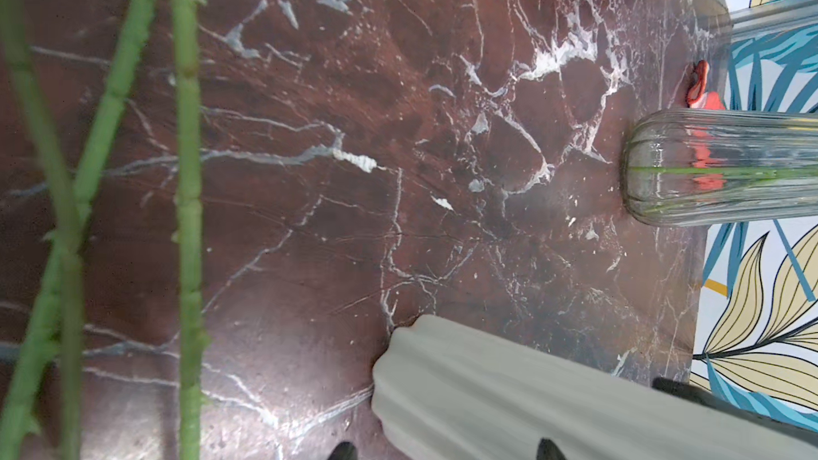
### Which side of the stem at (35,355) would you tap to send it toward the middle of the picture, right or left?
left

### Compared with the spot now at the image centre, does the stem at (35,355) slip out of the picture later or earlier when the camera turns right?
earlier

